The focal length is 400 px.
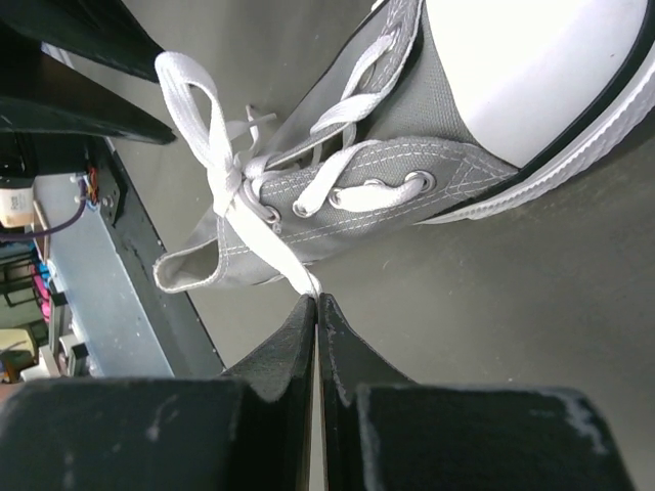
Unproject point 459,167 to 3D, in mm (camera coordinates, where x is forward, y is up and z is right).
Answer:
(124, 25, 41)

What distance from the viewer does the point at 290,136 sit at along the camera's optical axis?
0.607ft

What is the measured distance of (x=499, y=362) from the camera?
17.7 centimetres

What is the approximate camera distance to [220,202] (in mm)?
164

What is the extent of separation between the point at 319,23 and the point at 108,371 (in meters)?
0.699

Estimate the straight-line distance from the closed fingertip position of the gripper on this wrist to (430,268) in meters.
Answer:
0.068

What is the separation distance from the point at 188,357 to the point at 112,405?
427 mm

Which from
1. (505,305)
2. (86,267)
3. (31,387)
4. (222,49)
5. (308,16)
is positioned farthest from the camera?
(86,267)

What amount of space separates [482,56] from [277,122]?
0.506 ft

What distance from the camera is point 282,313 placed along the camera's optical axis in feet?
0.947

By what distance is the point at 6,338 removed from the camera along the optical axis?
12.174 ft

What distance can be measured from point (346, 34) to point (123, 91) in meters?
0.298

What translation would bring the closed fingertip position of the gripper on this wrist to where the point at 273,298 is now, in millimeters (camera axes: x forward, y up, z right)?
(143, -16, -35)

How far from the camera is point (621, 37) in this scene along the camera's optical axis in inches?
3.60

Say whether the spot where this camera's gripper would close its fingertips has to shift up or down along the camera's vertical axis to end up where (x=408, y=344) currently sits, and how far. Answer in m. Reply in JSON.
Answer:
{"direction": "down", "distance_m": 0.030}

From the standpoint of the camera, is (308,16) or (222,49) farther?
(222,49)

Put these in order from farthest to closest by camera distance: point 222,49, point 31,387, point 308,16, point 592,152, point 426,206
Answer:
1. point 222,49
2. point 308,16
3. point 426,206
4. point 592,152
5. point 31,387

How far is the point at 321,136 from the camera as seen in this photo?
0.491 ft

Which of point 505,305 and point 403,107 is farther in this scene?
point 505,305

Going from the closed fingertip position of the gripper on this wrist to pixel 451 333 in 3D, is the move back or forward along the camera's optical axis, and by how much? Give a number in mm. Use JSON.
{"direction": "forward", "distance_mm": 42}

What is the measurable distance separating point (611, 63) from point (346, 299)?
0.558 ft

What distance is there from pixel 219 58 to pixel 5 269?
4.191m

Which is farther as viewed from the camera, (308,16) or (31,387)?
(308,16)

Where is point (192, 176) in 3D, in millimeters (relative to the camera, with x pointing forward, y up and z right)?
(336, 61, -113)

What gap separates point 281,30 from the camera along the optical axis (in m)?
0.223

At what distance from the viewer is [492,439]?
0.032 m

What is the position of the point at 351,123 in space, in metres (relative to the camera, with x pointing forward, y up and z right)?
(0.145, 0.045, 0.009)
